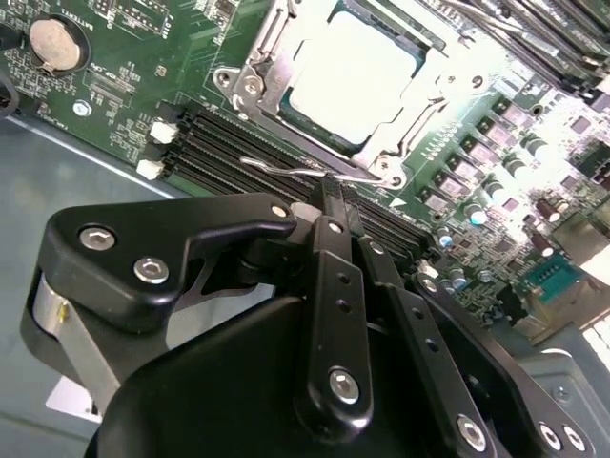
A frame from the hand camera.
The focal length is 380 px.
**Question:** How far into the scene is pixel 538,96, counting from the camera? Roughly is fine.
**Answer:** 6 inches

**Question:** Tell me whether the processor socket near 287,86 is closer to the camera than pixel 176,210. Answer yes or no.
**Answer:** no

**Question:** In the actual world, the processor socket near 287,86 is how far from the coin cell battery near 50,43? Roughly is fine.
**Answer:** 4 inches

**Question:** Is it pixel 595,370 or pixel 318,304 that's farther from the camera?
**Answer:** pixel 595,370

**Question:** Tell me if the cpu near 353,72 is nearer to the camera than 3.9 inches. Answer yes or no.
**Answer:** no

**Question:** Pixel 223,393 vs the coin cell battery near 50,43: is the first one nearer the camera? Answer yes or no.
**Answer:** yes

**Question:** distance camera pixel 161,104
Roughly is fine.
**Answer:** 6 inches

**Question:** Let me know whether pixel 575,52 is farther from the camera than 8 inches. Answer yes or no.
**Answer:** no

